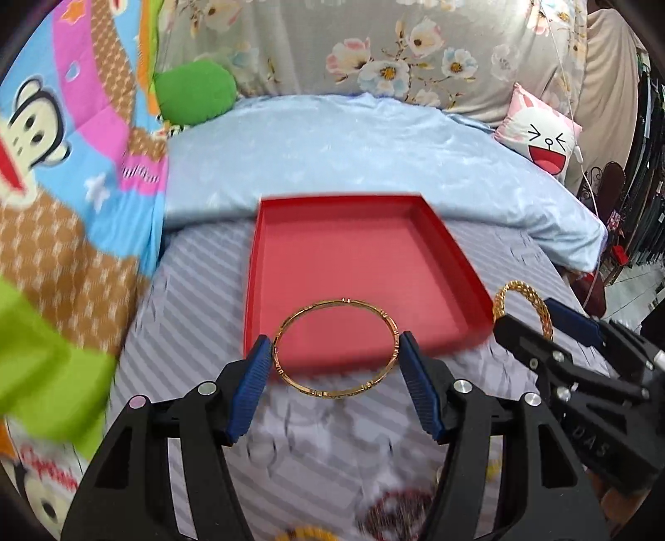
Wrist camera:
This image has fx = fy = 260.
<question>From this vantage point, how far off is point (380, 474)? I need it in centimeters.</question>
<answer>Its depth is about 16.0cm.</answer>
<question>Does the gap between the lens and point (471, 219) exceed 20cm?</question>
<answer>yes</answer>
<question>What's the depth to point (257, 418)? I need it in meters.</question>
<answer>Its depth is about 0.192m.</answer>
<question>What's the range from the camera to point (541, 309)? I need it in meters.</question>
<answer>The camera is 0.142m from point (541, 309).</answer>
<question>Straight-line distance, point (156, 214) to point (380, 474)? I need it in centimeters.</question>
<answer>Roughly 44.3cm in a straight line.</answer>
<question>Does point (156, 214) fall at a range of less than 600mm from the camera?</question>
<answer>yes</answer>
